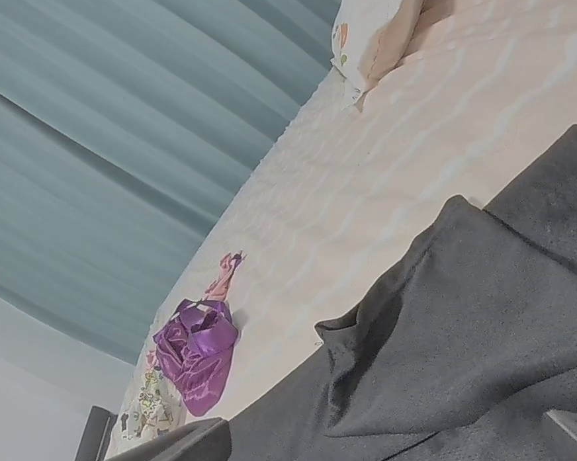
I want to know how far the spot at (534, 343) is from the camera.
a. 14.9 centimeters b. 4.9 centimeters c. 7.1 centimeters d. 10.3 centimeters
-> d
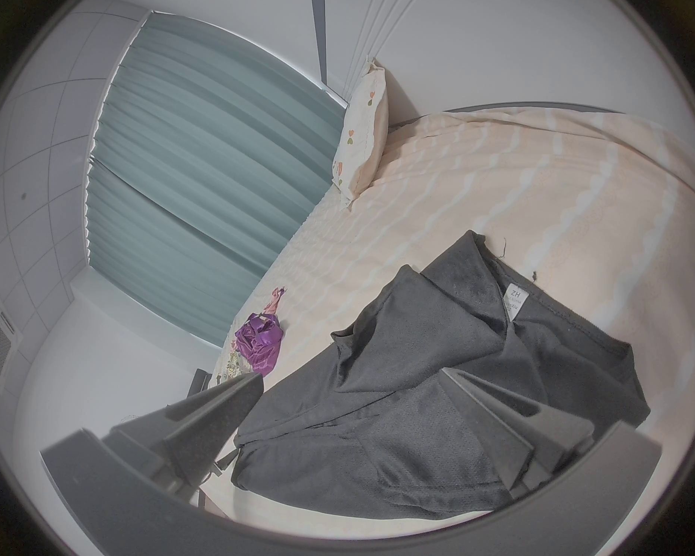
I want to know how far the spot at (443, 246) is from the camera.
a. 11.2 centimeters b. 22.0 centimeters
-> b
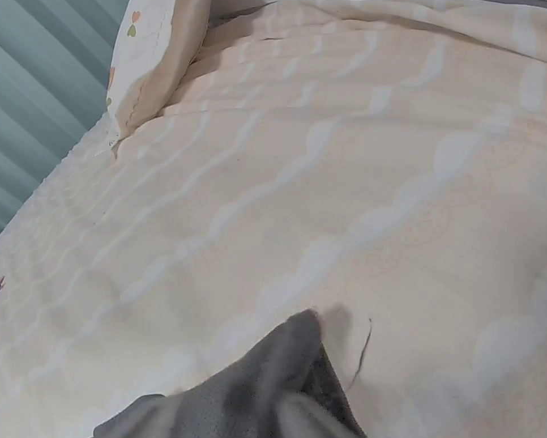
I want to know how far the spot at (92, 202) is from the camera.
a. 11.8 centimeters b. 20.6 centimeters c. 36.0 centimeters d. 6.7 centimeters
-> c
